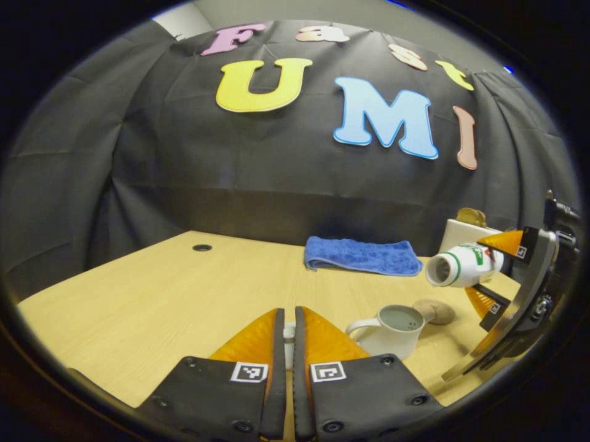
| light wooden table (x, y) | x=150, y=294 |
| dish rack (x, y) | can't see any dish rack |
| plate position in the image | no plate visible |
